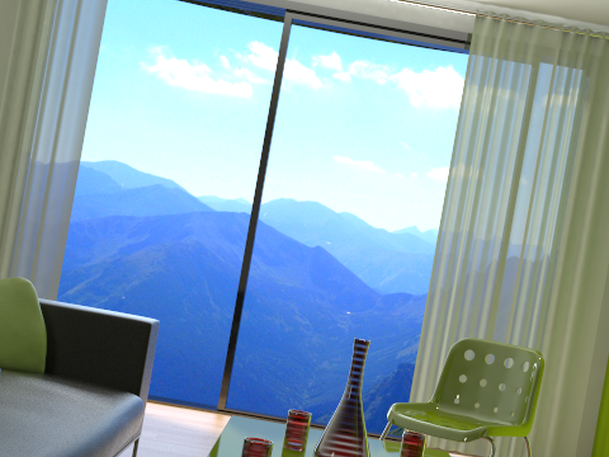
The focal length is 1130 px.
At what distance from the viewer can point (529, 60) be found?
21.6ft

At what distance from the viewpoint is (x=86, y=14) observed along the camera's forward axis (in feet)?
21.7

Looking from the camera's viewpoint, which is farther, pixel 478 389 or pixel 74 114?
pixel 74 114

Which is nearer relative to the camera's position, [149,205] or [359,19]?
[359,19]

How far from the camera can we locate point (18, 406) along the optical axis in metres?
3.37

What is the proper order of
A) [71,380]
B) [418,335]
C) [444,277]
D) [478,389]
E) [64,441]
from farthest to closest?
[418,335]
[444,277]
[478,389]
[71,380]
[64,441]

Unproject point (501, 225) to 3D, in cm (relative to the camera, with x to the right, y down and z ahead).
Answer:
(115, -2, 654)

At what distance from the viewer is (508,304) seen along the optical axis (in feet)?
21.4

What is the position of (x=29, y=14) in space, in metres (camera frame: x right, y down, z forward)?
(-1.58, -1.23, 6.61)

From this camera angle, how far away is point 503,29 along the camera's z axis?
658 cm

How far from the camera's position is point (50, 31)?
6651mm

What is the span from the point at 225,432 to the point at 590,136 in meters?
3.68

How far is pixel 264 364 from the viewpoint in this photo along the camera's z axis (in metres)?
12.8

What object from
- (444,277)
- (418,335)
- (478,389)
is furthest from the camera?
(418,335)

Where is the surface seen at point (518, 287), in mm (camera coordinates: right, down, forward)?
(1247, 344, 6506)

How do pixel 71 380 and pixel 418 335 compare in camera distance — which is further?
pixel 418 335

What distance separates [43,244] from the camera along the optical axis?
6.56 m

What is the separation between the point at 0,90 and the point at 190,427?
89.1 inches

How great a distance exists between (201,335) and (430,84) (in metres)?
3.88

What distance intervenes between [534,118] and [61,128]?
275 cm

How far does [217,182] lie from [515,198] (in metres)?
6.70

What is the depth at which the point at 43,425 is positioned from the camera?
316 cm

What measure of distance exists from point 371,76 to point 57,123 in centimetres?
681
